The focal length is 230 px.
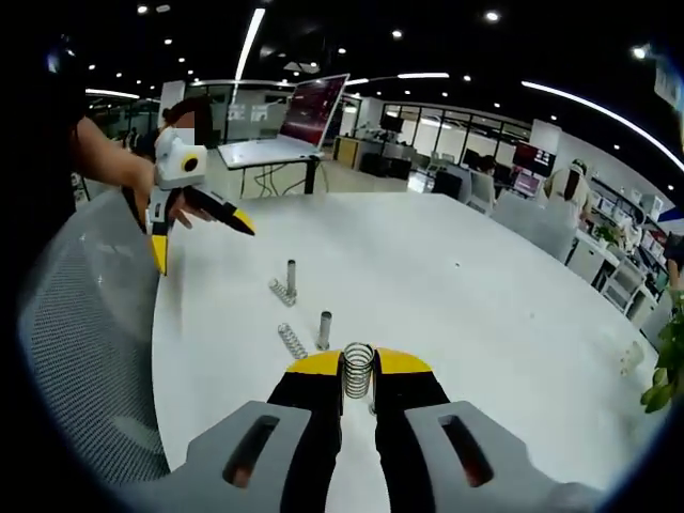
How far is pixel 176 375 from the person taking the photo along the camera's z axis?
17.0 centimetres

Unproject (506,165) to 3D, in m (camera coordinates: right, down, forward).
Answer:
(3.668, -2.068, 4.150)

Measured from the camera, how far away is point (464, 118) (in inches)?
178.65

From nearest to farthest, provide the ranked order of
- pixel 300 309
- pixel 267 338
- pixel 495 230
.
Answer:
pixel 267 338, pixel 300 309, pixel 495 230

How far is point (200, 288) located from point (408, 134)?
639.4 centimetres

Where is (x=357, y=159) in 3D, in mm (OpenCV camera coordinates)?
(156, -2066, 4759)

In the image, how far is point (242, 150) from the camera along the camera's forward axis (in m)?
0.57

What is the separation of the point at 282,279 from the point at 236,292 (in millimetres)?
79

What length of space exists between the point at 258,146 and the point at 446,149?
5787 mm

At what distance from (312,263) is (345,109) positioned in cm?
609.8

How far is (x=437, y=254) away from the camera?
51.9 cm

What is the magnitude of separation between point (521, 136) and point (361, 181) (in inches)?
162.33

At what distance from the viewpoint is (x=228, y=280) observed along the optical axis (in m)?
0.32

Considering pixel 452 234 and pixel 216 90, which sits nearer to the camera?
pixel 452 234

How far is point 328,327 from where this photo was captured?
0.24 metres

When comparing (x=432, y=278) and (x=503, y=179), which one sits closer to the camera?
(x=432, y=278)

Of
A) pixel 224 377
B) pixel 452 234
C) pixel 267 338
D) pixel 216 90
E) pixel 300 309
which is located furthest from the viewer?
pixel 216 90

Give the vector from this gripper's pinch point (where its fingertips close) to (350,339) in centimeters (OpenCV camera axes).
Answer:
(-0.5, 4.9, 15.1)

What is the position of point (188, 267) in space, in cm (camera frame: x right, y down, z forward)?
(-28.4, 2.6, 32.5)

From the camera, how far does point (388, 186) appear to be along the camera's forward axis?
4281 mm

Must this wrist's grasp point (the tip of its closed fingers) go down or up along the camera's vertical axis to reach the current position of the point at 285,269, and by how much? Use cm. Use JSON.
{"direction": "up", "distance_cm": 3.3}

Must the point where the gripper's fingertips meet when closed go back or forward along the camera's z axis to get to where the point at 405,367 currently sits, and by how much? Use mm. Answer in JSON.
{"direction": "back", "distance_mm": 36}

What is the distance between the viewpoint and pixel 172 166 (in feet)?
0.69

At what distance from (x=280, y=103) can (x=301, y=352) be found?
6.09m

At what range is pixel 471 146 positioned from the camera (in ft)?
15.33

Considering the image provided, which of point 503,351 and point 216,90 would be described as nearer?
point 503,351

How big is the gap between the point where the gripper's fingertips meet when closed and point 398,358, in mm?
35
